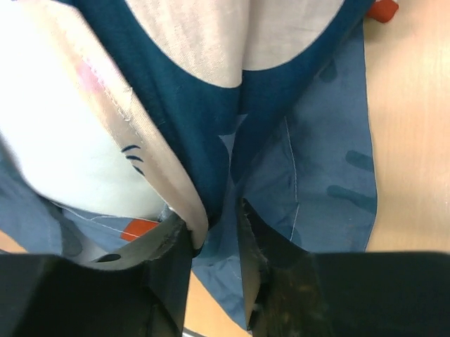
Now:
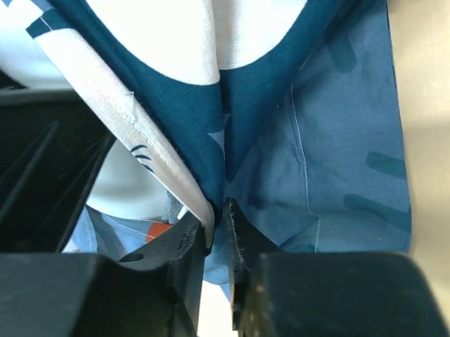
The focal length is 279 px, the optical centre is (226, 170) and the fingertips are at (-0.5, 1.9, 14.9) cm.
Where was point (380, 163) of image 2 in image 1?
[356, 159]
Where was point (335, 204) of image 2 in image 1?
[319, 193]
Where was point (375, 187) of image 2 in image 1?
[352, 179]
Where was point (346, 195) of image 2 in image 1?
[329, 186]
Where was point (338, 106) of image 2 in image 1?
[323, 111]
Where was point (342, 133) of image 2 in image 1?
[327, 134]
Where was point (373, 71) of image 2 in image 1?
[350, 84]
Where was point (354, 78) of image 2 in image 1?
[334, 88]
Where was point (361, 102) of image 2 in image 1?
[341, 109]
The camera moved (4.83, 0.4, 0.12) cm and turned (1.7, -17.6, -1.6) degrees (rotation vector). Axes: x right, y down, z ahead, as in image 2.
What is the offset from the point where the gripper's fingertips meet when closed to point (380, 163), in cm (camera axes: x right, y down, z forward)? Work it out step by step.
Same point in image 1: (356, 159)
Lens distortion: small
With the camera's turn undone = (356, 159) rotated by (-1.7, 17.6, 1.6) degrees = (482, 172)
Parallax in x = 482 − 380 = 102 px
Pixels from centre = 482 − 226 = 256 px
Depth = (focal length × move right − pixels from centre × move ahead) / parallax = (279 × 4.83 − 256 × 0.12) / 102 = (1347.57 − 30.72) / 102 = 1316.85 / 102 = 12.9 cm
Right of the camera = (x − centre x) × depth / focal length = (380 − 226) × 12.9 / 279 = 7.1 cm
Down from the camera = (y − centre y) × depth / focal length = (163 − 170) × 12.9 / 279 = -0.3 cm
Offset = (right, down, depth) − fingertips = (7.1, -0.3, 12.9) − (-0.5, 1.9, 14.9) = (7.6, -2.2, -2.0) cm
Between the fingers? no
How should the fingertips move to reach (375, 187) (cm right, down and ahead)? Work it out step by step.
Same point in image 1: (352, 179)
Lens distortion: small
With the camera's turn undone = (352, 179) rotated by (-1.7, 17.6, 1.6) degrees = (476, 196)
Parallax in x = 476 − 375 = 101 px
Pixels from centre = 476 − 226 = 250 px
Depth = (focal length × move right − pixels from centre × move ahead) / parallax = (279 × 4.83 − 250 × 0.12) / 101 = (1347.57 − 30) / 101 = 1317.57 / 101 = 13.0 cm
Right of the camera = (x − centre x) × depth / focal length = (375 − 226) × 13.0 / 279 = 6.9 cm
Down from the camera = (y − centre y) × depth / focal length = (187 − 170) × 13.0 / 279 = 0.8 cm
Offset = (right, down, depth) − fingertips = (6.9, 0.8, 13.0) − (-0.5, 1.9, 14.9) = (7.4, -1.1, -1.9) cm
Between the fingers? no
